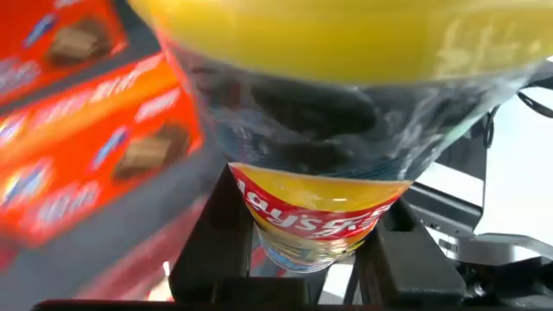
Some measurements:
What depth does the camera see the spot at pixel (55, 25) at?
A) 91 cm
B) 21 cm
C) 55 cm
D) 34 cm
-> D
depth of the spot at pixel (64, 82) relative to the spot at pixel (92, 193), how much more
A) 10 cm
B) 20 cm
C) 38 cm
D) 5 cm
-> A
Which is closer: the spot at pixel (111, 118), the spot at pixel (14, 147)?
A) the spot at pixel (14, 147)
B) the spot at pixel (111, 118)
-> A
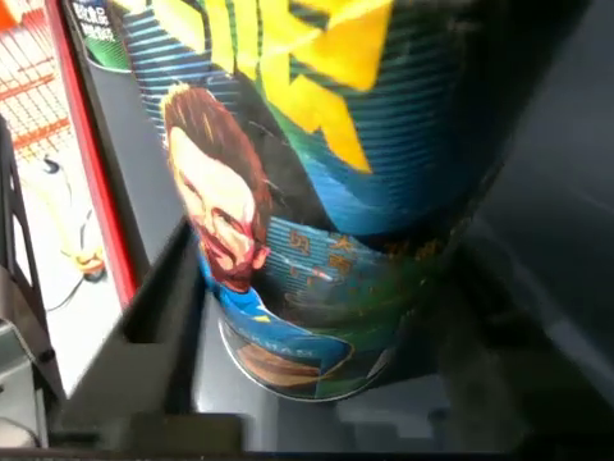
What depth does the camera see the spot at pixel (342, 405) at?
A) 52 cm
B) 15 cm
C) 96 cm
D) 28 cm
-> B
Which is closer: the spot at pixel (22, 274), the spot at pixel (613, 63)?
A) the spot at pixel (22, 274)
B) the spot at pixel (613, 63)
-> B
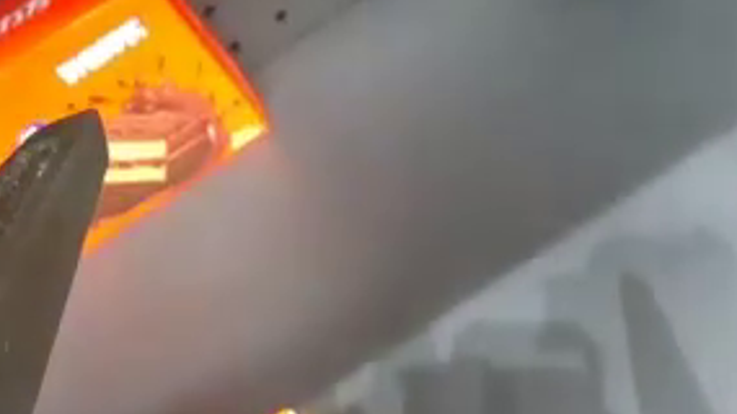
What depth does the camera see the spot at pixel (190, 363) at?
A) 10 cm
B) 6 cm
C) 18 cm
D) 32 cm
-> D
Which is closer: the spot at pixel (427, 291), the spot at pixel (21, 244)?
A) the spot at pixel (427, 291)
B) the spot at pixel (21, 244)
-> B
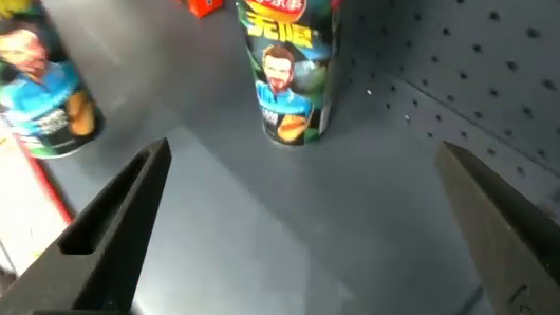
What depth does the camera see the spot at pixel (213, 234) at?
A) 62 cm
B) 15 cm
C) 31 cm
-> C
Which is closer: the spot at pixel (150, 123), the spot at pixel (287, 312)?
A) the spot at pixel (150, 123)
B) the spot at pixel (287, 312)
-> B
